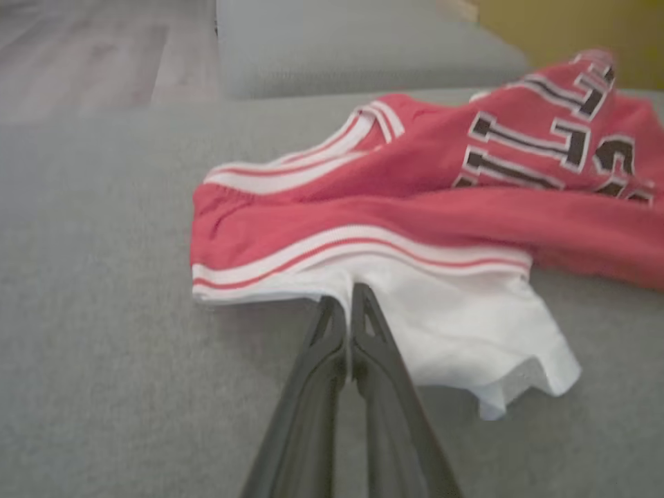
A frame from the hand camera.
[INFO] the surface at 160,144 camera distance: 24.9 centimeters
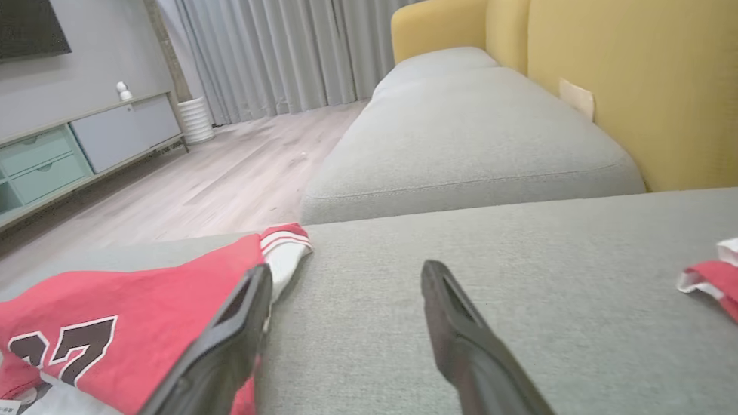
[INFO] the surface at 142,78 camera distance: 306.1 centimeters
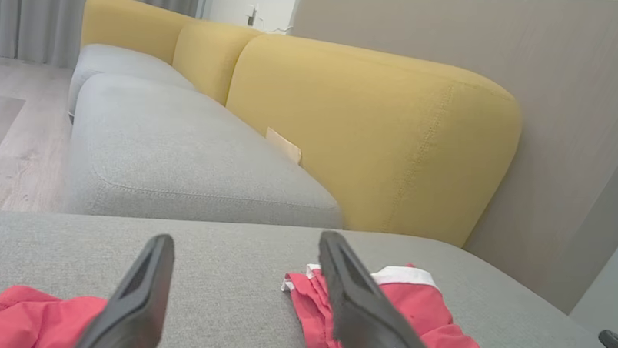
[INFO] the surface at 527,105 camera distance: 95.7 centimeters
